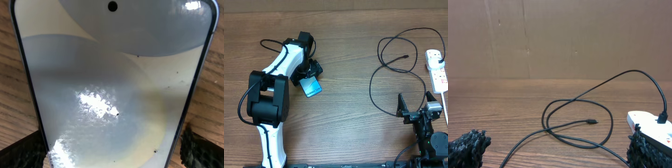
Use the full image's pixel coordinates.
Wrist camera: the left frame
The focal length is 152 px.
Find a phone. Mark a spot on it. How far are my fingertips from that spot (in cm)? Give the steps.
Where the fingertips would meet: at (114, 138), depth ≈ 9.5 cm
Phone: at (115, 84), depth ≈ 7.5 cm
Forward = object depth − fingertip depth = 7.5 − 9.5 = -2.0 cm
Right of the fingertips ≈ 0.1 cm
Down from the fingertips ≈ -3.4 cm
Distance = √(forward² + right² + down²) = √((-2.0)² + 0.1² + (-3.4)²) = 3.9 cm
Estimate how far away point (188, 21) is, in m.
0.06
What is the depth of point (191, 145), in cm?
8.5
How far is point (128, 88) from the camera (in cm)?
7.6
